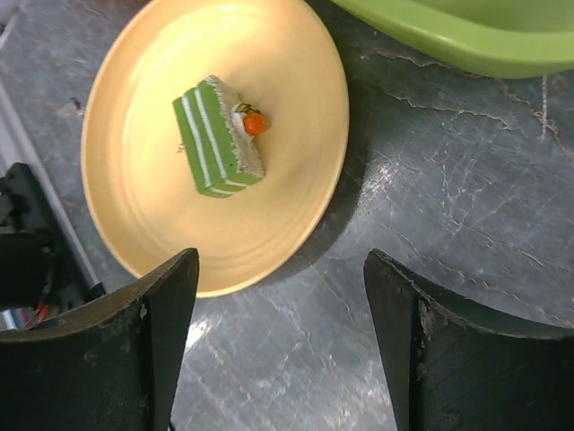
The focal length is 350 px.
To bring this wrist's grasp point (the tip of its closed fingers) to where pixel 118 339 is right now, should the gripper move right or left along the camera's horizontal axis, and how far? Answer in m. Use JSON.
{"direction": "left", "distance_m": 0.035}

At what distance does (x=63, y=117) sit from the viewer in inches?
12.27

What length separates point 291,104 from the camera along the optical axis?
20.6 cm

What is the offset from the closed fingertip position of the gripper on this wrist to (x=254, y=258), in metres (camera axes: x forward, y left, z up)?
(0.064, 0.017, -0.007)

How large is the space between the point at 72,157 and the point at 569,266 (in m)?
0.358

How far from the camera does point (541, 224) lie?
0.165 m

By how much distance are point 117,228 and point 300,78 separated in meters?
0.162

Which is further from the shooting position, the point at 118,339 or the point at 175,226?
the point at 175,226

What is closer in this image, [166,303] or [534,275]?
[166,303]

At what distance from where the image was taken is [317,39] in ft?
0.607

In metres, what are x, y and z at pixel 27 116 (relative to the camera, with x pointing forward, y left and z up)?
(0.333, 0.248, 0.096)

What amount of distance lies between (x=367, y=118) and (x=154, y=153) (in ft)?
0.508

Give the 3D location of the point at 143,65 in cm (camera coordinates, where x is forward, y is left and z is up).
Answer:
(25.1, 10.3, 10.8)

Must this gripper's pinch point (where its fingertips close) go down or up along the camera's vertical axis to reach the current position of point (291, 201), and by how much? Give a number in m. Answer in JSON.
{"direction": "up", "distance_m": 0.027}

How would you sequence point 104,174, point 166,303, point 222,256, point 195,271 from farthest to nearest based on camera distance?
point 104,174 → point 222,256 → point 195,271 → point 166,303

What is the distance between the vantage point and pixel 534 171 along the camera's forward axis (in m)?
0.167

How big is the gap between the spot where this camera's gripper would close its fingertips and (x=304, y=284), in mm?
68

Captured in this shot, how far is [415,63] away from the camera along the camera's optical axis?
0.190 m

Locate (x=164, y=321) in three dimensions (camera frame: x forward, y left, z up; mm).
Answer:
(108, 37, -33)

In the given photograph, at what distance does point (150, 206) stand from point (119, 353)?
19.3 centimetres

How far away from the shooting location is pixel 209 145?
205 millimetres

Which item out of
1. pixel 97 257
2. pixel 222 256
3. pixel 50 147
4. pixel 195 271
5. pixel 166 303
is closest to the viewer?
pixel 166 303

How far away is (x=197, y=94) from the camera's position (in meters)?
0.210

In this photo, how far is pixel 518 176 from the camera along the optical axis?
16.9 centimetres

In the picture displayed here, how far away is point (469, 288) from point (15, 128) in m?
0.412

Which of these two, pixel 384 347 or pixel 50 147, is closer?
pixel 384 347

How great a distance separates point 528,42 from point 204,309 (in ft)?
0.725
